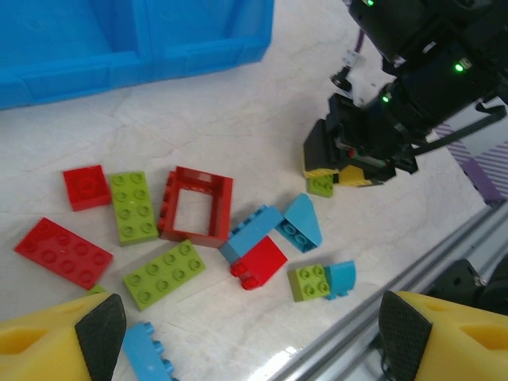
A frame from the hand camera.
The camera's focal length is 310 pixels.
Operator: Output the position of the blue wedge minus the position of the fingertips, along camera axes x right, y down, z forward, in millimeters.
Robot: (55, -3, 226)
